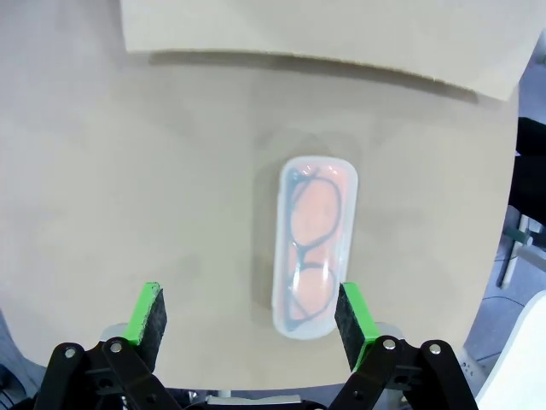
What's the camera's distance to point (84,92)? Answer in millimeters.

I'd say 212 millimeters.

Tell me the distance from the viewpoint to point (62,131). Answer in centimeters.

That's 21.8 centimeters.

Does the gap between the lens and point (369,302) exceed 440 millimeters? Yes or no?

no

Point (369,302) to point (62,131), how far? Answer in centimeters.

Roughly 33.3 centimeters in a straight line.

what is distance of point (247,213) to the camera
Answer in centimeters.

Point (247,213) sits about 25.4 centimeters away.

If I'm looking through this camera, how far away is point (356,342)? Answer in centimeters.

I'd estimate 10.7 centimeters.

